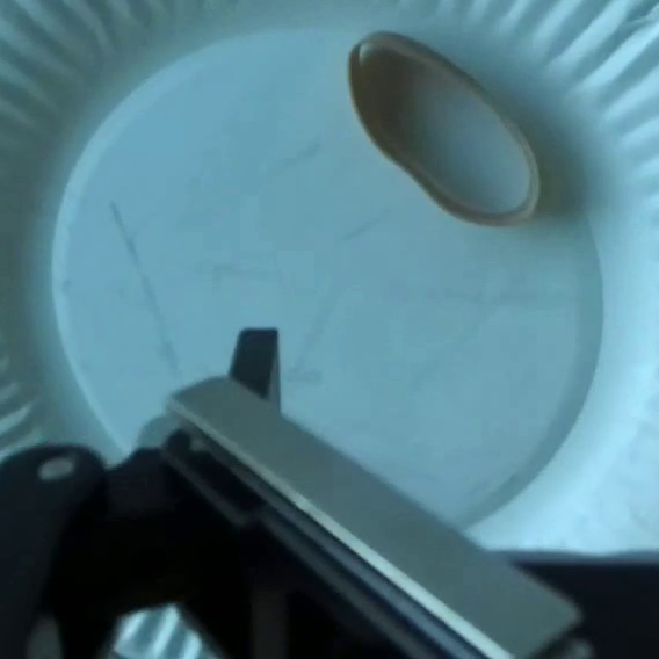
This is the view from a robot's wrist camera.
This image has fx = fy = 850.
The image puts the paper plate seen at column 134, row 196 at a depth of 21.8 centimeters.
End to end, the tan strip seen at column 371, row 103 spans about 5.7 centimeters.
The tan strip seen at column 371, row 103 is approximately 2.6 centimeters in width.
